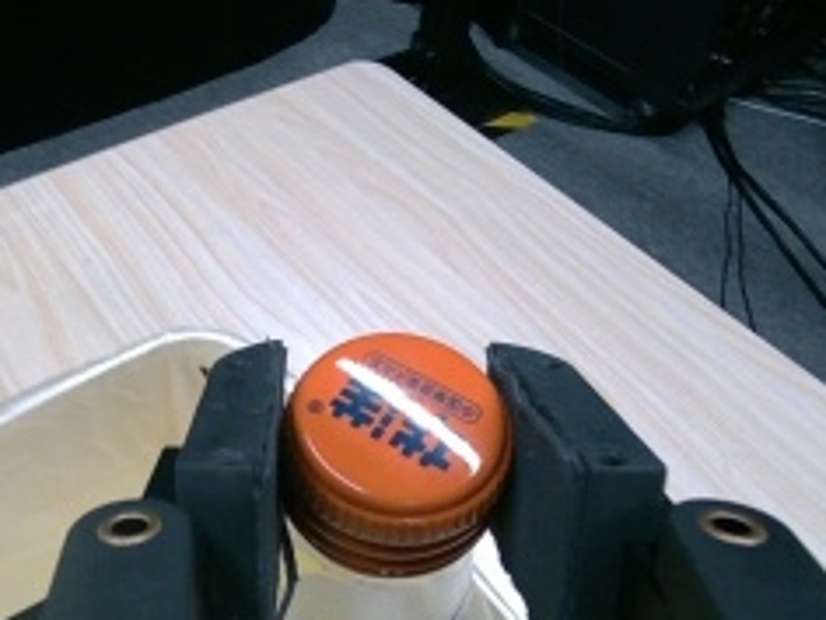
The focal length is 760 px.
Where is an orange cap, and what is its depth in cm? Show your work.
Position in the image: (397, 415)
Edges: (397, 334), (397, 572)
Apparent size = 572 - 334 = 238 px
Real size ≈ 2.9 cm
Depth = focal length · real size / apparent size = 760 · 2.9 / 238 = 9.3 cm
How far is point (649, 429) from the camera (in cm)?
40.3
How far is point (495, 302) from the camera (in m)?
0.454
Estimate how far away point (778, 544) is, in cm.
6.6
